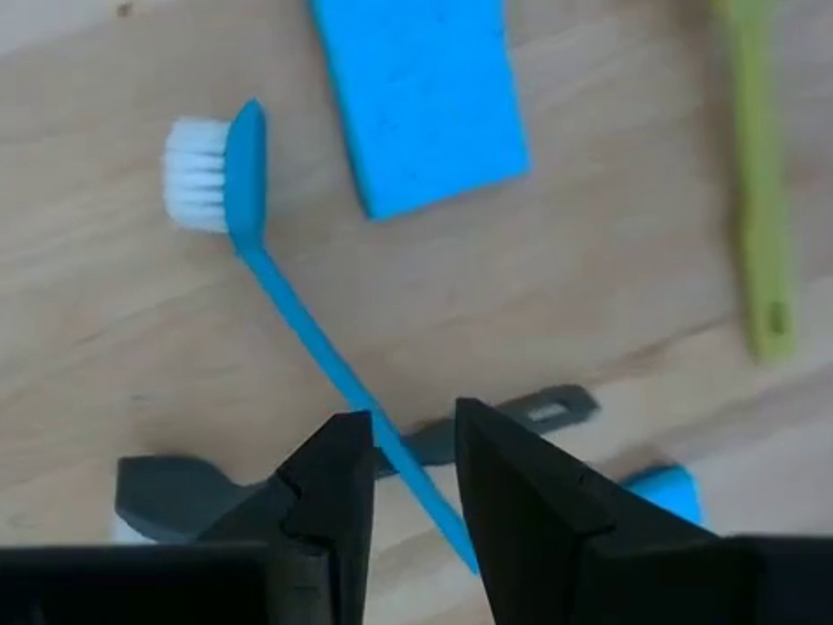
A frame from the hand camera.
Which piece, right or left, would the blue sponge at (418, 67) land in if the picture were sliced top to bottom at a point between the blue sponge at (418, 67) and the yellow-green brush at (764, 226)?
1) left
2) right
Answer:
1)
If the arm must stay on the far side of the yellow-green brush at (764, 226) from the blue sponge at (418, 67), which side of the yellow-green brush at (764, 226) should it be on, left or right?
1) right
2) left
Answer:
1)
Which border of the frame, right or left, lies furthest from the blue brush at (213, 173)?
1) left
2) right
Answer:
2)
For the blue brush at (213, 173) to stay on its side of the gripper but get farther away, must it move right or left in the camera's view?
1) left
2) right
Answer:
1)
